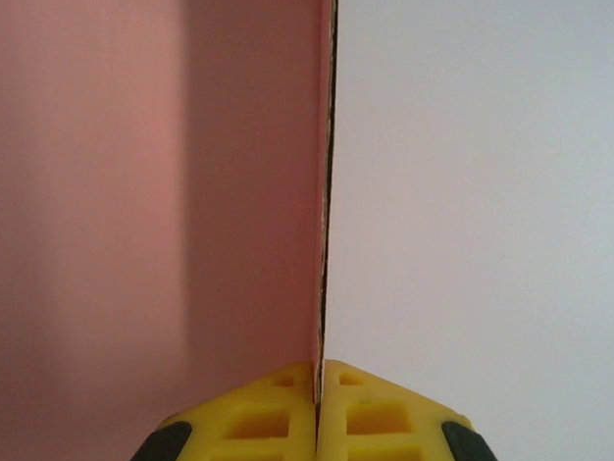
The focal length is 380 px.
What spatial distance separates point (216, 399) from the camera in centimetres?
7.1

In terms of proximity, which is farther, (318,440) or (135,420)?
(135,420)

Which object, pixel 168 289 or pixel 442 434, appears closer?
pixel 442 434

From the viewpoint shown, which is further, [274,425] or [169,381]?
[169,381]

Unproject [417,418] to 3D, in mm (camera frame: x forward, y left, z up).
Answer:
(65, -19, -32)

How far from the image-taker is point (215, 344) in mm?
123

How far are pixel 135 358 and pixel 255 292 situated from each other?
1.75 inches

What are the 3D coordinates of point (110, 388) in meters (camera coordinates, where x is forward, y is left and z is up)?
(0.123, 0.064, -0.051)

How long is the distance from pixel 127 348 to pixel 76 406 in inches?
0.97

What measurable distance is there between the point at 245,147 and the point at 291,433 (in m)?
0.08

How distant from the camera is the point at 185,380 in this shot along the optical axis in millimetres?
124

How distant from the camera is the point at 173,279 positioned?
0.390 ft

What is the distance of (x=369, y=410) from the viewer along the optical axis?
0.230 ft

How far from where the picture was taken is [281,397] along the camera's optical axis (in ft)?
0.24

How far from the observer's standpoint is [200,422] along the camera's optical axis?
6.4 centimetres

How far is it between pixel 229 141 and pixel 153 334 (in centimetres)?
6.5

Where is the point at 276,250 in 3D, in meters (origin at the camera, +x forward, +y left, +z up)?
(0.118, 0.009, -0.006)

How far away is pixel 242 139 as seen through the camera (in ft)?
0.37

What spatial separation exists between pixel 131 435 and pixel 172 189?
0.269 feet

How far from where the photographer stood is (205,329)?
122 millimetres
